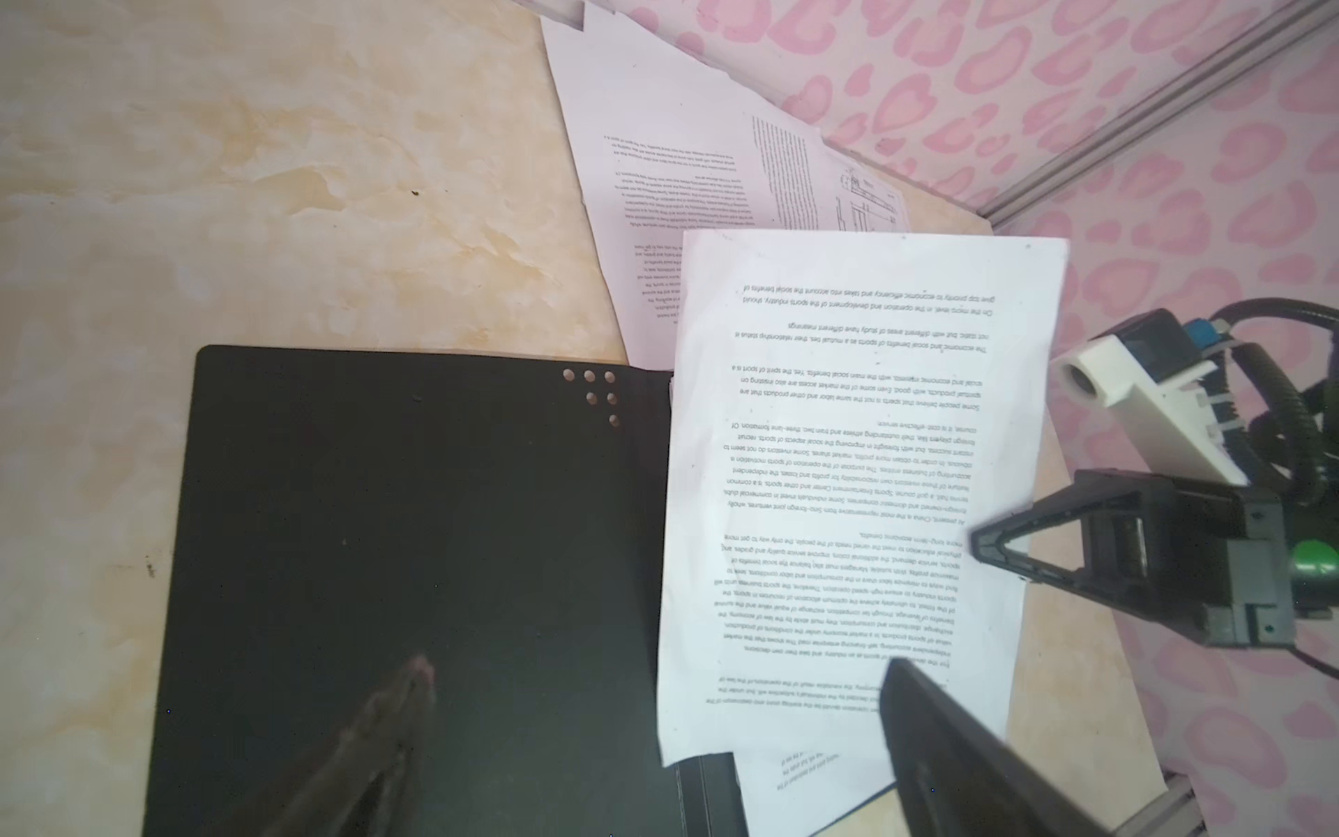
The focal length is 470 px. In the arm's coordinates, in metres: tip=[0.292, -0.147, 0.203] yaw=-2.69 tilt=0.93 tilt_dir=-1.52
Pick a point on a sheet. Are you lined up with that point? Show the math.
Sheet: pixel (862, 356)
Going straight down, the gripper lands at: (485, 639)
Gap right in the picture ≈ 0.169 m
Gap up in the picture ≈ 0.138 m
Picture right, in the arm's axes = (cos(yaw), sin(yaw)) = (cos(-2.69), sin(-2.69)) = (-0.900, -0.436)
Picture up, in the arm's axes = (-sin(yaw), cos(yaw)) = (0.436, -0.900)
Move = gap right × picture right + gap up × picture up = 0.169 × (-0.900, -0.436) + 0.138 × (0.436, -0.900) = (-0.092, -0.198) m
Goal = tip + move = (0.292, -0.147) + (-0.092, -0.198) = (0.200, -0.345) m
Distance to move = √((-0.092)² + (-0.198)²) = 0.218 m
Lined up (within 0.02 m)? 0.218 ≥ 0.02, so no
